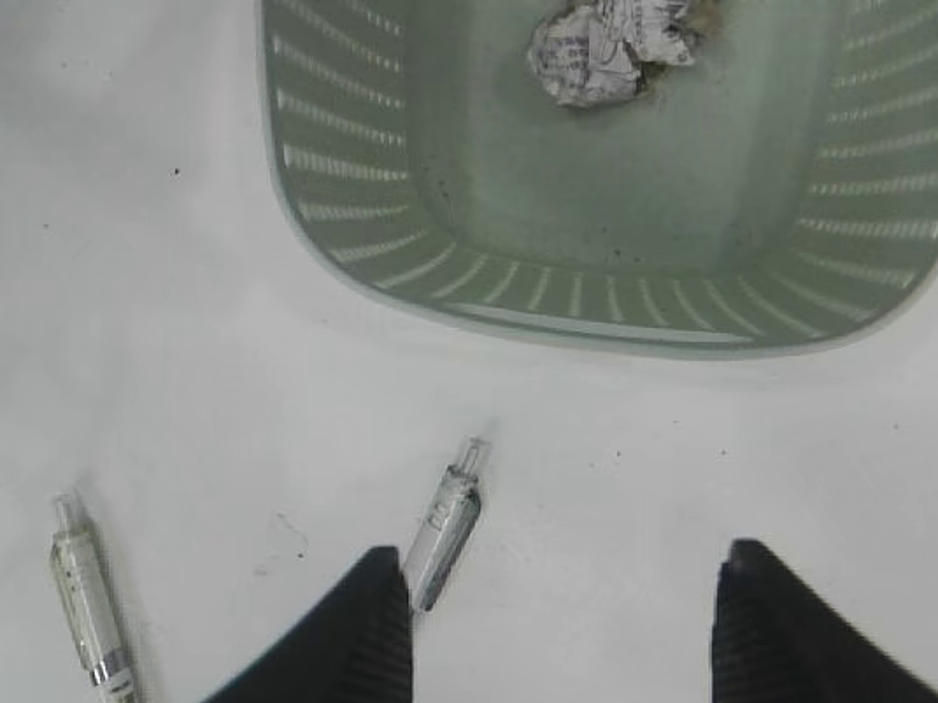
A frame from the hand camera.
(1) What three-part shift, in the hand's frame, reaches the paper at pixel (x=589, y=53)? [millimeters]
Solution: Right 13 mm, up 58 mm, forward 161 mm.
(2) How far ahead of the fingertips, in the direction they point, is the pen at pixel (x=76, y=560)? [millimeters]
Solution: 137 mm.
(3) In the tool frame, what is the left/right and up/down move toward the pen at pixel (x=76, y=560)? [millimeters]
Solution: Left 153 mm, down 94 mm.
